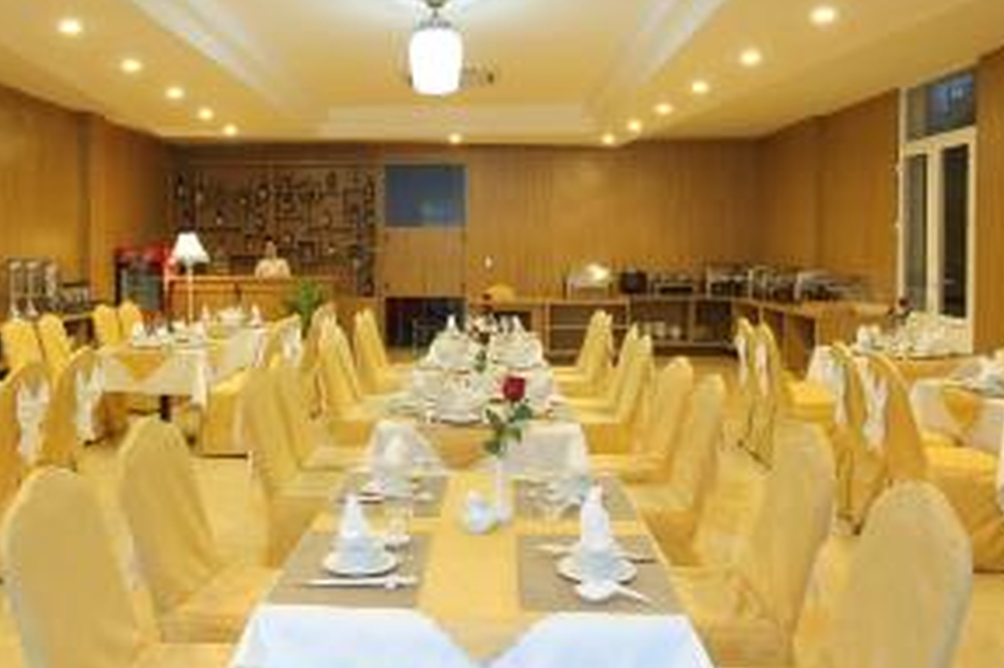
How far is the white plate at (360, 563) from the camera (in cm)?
221.9
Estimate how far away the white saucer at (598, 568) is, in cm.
220.0
